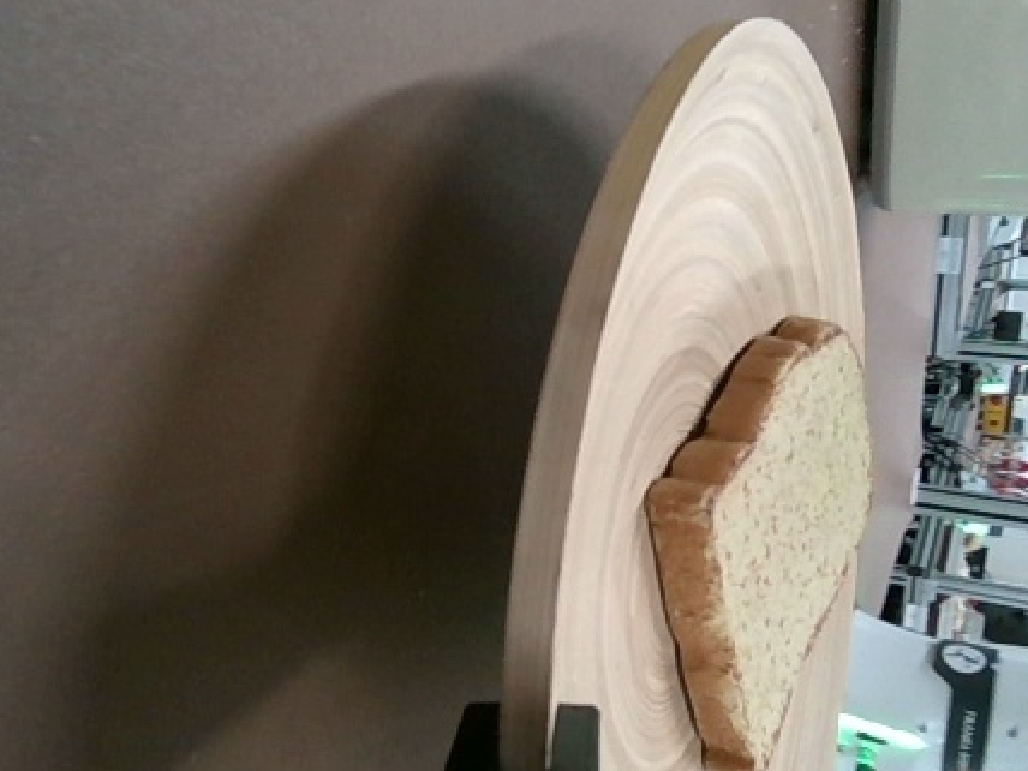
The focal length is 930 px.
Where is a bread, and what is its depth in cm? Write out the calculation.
Pixel: (772, 536)
Opposite edges: (682, 689), (832, 325)
Size in the image = √((832 - 682)² + (689 - 325)²) = 394 px
Actual size ≈ 12.8 cm
Distance from the camera = focal length · actual size / size in the image = 930 · 12.8 / 394 = 30.2 cm
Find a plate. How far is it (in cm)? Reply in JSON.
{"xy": [628, 481], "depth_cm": 23.0}
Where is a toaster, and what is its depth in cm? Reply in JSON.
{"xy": [1009, 39], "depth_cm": 62.8}
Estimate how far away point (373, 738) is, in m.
0.217
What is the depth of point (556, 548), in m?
0.148
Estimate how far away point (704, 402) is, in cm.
27.4
